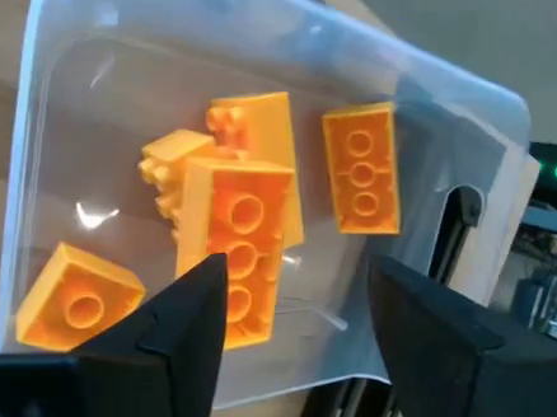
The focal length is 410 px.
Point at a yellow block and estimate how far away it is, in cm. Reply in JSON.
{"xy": [235, 190], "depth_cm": 12.8}
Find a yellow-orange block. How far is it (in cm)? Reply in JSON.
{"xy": [357, 126], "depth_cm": 20.2}
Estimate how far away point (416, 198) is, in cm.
23.0
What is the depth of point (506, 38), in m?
1.73
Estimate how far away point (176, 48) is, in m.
0.17
